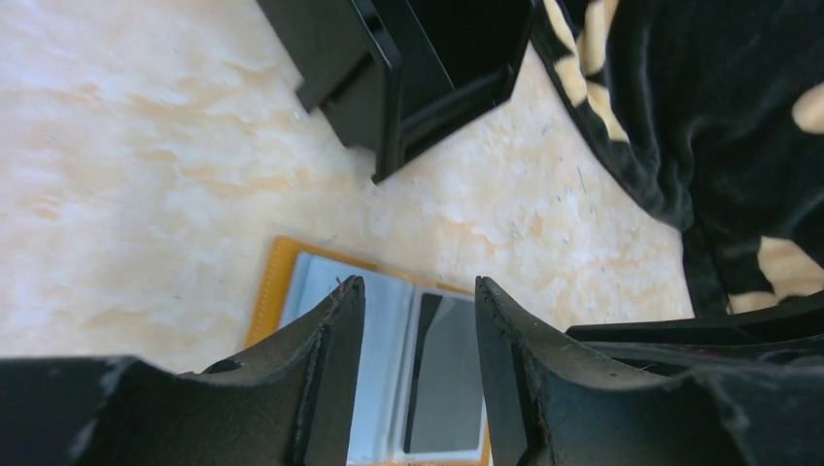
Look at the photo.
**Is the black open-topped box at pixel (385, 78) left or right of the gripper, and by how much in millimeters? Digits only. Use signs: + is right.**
-14

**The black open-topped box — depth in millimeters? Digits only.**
168

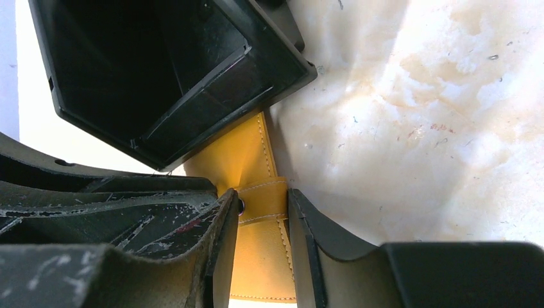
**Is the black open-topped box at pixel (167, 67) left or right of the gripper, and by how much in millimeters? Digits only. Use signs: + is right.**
-72

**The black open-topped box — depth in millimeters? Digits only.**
200

